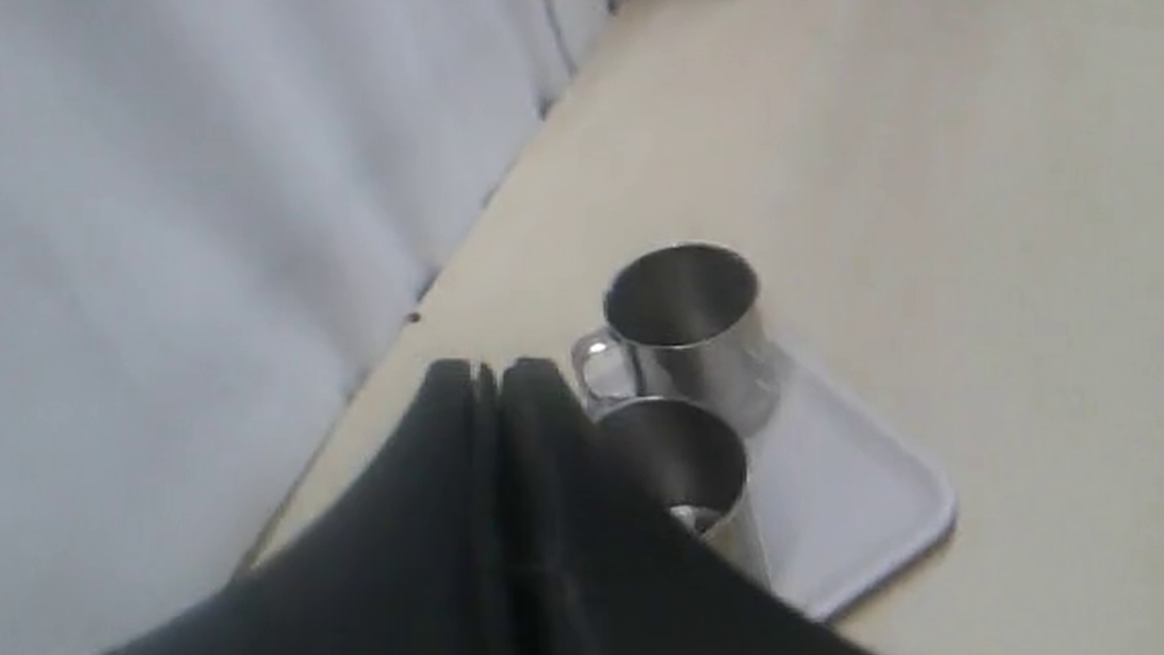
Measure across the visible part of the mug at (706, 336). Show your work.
Physical size ≈ 9.1 cm
Endpoints: (603, 318), (770, 348)
Size in the image = sqrt((770 - 603)^2 + (348 - 318)^2) = 170 px
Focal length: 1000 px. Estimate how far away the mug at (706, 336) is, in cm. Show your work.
Distance = focal length * physical size / size in the image = 1000 * 9.1 / 170 = 53.5 cm
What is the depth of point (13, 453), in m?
0.463
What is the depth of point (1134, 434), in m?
0.487
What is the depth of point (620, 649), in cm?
5.9
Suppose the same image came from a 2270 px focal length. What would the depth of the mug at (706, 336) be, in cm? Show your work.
Distance = focal length * physical size / size in the image = 2270 * 9.1 / 170 = 121.5 cm
